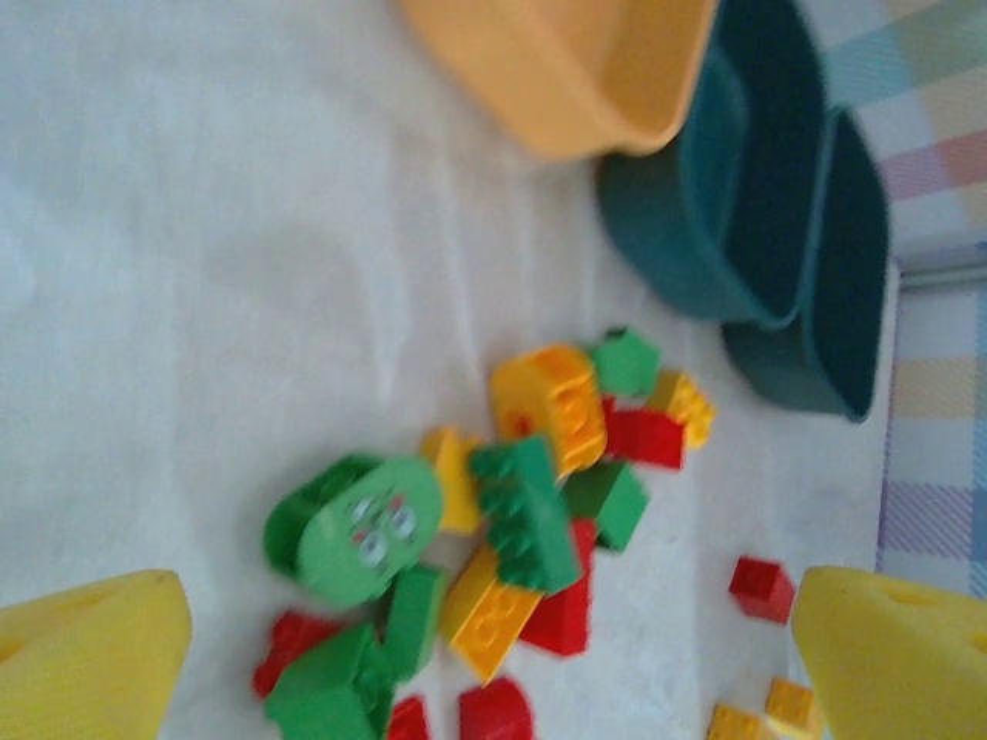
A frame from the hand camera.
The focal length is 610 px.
### If the gripper moves 31 centimetres forward, will its fingertips overshoot the orange lego seen at (x=543, y=392)?
Options: Yes | No
Yes

### Moving the green lego seen at (x=333, y=692) horizontally to reach the orange lego seen at (x=543, y=392): right or left?
Options: left | right
right

### For moving the green lego seen at (x=333, y=692) to the orange lego seen at (x=543, y=392), state the direction in the image: up or down.
Options: down | up
up

### In the camera image, which side of the gripper is the yellow brick seen at (x=448, y=450) on: left or right?
Options: left | right
left

### To land on the green lego seen at (x=333, y=692), should the yellow brick seen at (x=448, y=450) move up or down on screen?
Options: down | up
down

